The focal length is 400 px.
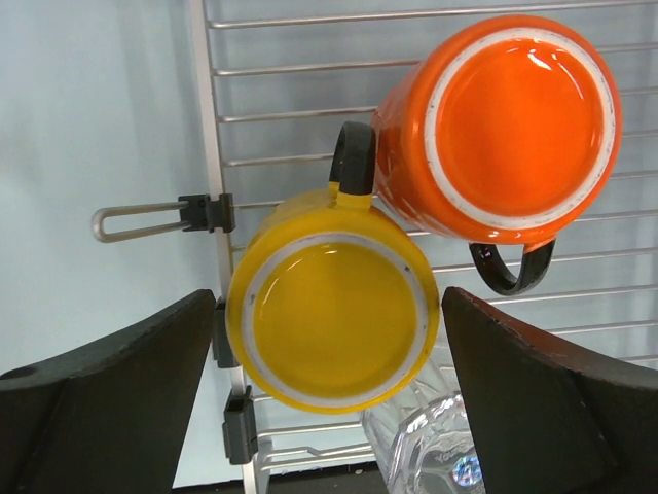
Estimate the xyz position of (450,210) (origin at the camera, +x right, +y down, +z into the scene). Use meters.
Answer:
(0.044, -0.015, 0.149)

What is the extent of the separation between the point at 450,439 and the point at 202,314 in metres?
0.110

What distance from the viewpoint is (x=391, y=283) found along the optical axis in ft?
0.490

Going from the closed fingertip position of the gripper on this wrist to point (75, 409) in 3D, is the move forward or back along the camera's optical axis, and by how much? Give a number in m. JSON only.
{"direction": "back", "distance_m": 0.079}

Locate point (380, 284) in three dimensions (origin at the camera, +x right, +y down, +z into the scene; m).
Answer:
(0.018, 0.013, 0.149)

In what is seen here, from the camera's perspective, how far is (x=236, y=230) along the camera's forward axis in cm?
26.8

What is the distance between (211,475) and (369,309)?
0.234 metres

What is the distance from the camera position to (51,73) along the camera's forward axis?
24.4 centimetres

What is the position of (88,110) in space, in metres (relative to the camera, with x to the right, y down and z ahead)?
(-0.153, -0.087, 0.249)

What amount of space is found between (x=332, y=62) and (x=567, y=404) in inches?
9.38

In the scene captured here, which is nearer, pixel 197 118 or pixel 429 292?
pixel 429 292

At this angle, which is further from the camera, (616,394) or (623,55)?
(623,55)

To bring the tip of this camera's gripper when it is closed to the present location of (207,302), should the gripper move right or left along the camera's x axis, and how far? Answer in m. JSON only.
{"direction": "left", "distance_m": 0.042}

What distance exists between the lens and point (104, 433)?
3.12 inches

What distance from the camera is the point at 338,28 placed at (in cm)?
25.0

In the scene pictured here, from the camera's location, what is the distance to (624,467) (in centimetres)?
6.1

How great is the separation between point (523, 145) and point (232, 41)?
190 mm

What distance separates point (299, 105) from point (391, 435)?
0.198 m

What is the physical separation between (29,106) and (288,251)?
0.720 feet

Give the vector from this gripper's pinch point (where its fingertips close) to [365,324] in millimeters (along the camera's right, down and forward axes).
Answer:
(14, 11, 3)

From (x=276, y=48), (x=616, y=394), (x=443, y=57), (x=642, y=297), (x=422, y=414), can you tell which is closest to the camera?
(x=616, y=394)

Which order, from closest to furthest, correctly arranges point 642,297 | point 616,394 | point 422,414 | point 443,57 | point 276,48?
point 616,394 < point 443,57 < point 422,414 < point 276,48 < point 642,297

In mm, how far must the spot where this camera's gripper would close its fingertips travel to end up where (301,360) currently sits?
26

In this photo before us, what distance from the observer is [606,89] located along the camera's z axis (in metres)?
0.143

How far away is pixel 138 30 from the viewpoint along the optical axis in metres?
0.243

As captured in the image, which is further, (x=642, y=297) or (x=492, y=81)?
(x=642, y=297)

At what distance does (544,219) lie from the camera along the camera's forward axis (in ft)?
0.480
